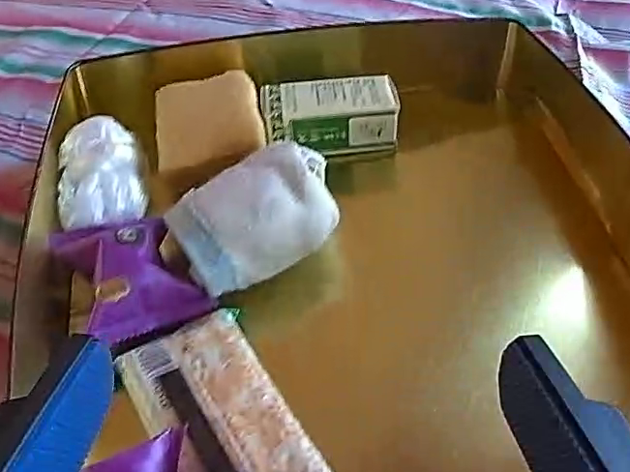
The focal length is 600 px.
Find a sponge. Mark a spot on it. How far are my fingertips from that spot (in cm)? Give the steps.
Where the fingertips would meet: at (303, 331), depth ≈ 13.1 cm
Sponge: at (205, 121), depth ≈ 30.2 cm
Ahead = object depth - fingertip depth = 30.2 - 13.1 = 17.1 cm
Right of the fingertips ≈ -5.1 cm
Down from the fingertips ≈ -6.3 cm
Distance = √(ahead² + right² + down²) = √(17.1² + (-5.1)² + (-6.3)²) = 18.9 cm
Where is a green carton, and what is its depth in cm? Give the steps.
Pixel: (333, 111)
Edge pixels: (265, 124), (399, 114)
Apparent size = √((399 - 265)² + (124 - 114)²) = 134 px
Real size ≈ 7.2 cm
Distance from the camera = focal length · real size / apparent size = 600 · 7.2 / 134 = 32.2 cm
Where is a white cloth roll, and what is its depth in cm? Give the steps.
Pixel: (254, 218)
Edge pixels: (187, 260), (325, 178)
Apparent size = √((325 - 187)² + (260 - 178)²) = 161 px
Real size ≈ 7.0 cm
Distance from the camera = focal length · real size / apparent size = 600 · 7.0 / 161 = 26.1 cm
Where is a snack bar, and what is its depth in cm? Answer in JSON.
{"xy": [244, 440], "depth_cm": 19.4}
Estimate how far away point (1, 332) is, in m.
0.248
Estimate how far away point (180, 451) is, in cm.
18.0
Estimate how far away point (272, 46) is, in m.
0.339
